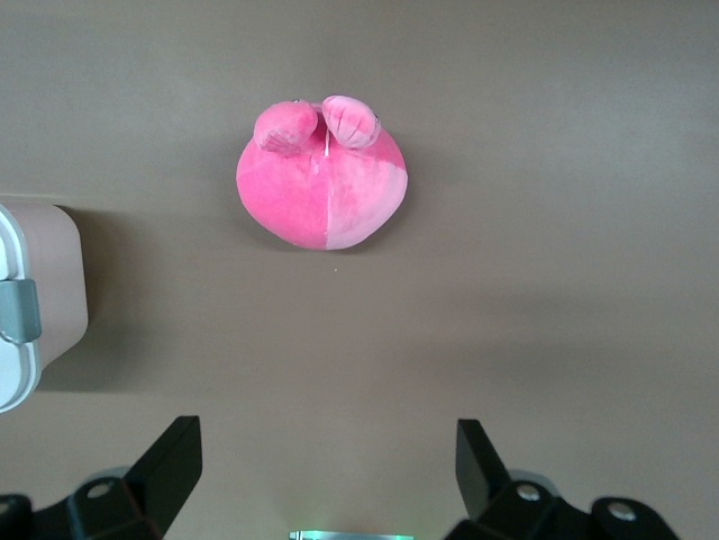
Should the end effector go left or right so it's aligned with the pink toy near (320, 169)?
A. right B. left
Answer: B. left
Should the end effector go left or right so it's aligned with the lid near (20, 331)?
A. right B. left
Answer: B. left
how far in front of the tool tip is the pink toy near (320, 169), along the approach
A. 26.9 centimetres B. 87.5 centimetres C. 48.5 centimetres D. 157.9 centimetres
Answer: A. 26.9 centimetres
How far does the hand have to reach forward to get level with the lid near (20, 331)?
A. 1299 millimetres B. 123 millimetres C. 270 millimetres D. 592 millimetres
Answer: C. 270 millimetres
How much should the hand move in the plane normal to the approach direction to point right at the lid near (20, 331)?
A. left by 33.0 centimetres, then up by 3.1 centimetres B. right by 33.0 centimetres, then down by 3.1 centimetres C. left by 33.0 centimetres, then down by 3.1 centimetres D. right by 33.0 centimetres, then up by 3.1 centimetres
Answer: C. left by 33.0 centimetres, then down by 3.1 centimetres
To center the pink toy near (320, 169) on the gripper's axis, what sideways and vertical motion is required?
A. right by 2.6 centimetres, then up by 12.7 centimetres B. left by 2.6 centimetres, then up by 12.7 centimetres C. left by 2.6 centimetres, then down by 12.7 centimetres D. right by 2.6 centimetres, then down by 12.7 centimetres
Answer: B. left by 2.6 centimetres, then up by 12.7 centimetres
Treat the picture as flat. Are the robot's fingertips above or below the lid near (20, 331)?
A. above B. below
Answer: B. below
